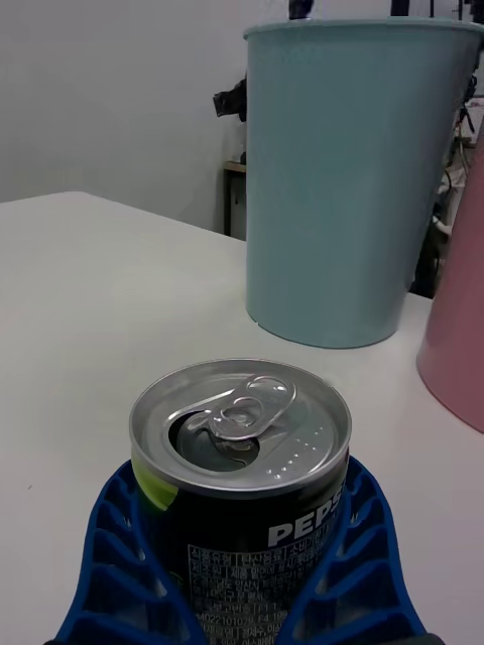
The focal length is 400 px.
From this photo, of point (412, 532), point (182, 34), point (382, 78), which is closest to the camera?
point (412, 532)

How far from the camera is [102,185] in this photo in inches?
55.27

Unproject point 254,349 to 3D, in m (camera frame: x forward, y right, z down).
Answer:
(0.332, 0.014, 0.020)

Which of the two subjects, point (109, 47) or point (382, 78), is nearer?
point (382, 78)

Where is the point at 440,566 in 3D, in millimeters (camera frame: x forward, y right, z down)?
(181, 94, 112)

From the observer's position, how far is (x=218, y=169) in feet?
5.887

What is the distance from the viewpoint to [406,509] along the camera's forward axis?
0.206 m

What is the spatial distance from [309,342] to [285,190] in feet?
0.408

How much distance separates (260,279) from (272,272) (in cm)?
1.9

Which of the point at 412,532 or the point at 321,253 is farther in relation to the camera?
the point at 321,253

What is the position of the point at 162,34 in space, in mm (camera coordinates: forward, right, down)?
(1377, -264, -1025)

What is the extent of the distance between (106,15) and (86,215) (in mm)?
981

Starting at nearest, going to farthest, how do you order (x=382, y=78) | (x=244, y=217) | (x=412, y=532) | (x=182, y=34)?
(x=412, y=532)
(x=382, y=78)
(x=182, y=34)
(x=244, y=217)

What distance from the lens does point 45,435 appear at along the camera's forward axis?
246 millimetres

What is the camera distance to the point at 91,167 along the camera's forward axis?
4.425 ft

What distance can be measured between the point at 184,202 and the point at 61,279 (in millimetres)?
1361

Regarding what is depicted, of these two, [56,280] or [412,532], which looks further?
[56,280]

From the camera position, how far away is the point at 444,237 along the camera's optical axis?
1.995 m

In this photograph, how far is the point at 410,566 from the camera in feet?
0.595

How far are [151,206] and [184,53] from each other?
0.570 metres

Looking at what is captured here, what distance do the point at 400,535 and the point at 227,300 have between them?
0.858 feet

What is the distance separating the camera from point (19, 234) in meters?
0.564

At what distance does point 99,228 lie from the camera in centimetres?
59.5
